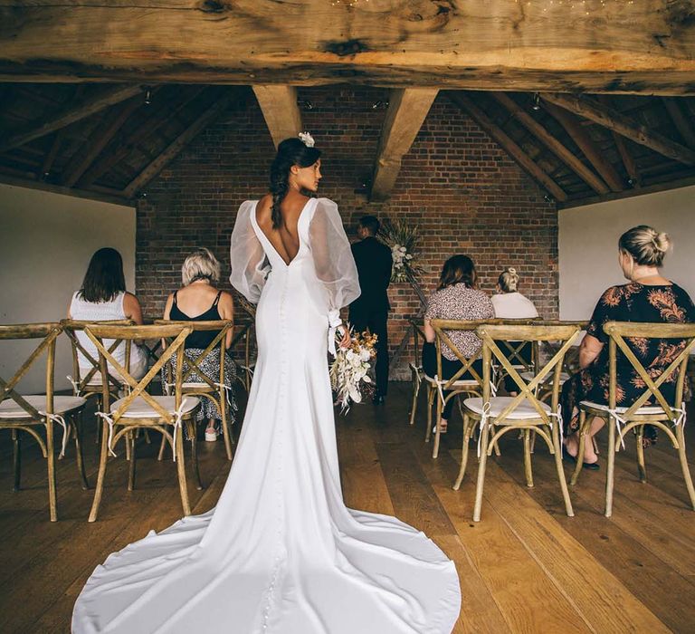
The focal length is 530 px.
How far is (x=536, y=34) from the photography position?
2.73 meters

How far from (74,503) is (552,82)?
347 centimetres

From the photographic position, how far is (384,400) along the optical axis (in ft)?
18.5

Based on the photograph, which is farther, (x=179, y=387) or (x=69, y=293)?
(x=69, y=293)

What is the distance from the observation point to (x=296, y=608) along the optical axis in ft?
5.81

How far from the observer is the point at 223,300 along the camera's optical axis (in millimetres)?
3846

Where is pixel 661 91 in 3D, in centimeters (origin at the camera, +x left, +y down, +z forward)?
(-178, -128, 301)

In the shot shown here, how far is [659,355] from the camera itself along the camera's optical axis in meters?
2.92

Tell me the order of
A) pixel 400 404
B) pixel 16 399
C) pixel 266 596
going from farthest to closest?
1. pixel 400 404
2. pixel 16 399
3. pixel 266 596

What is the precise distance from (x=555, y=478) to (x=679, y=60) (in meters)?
2.43

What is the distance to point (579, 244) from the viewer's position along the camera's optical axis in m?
7.16

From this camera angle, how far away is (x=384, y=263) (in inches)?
207

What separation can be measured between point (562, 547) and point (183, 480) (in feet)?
5.95

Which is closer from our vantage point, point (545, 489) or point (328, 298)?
point (328, 298)

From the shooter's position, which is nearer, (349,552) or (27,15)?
(349,552)

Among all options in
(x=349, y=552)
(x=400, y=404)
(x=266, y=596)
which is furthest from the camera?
(x=400, y=404)

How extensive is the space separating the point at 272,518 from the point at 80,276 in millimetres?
5611

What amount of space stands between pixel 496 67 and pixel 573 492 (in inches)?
93.4

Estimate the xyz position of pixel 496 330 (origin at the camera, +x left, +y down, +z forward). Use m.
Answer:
(-0.74, 0.07, 2.64)

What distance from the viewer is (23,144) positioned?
5629 mm

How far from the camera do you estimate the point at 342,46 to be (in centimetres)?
270

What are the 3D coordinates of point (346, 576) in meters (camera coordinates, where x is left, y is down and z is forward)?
(0.00, 0.95, 1.95)

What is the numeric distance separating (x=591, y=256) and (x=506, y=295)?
2.88 metres
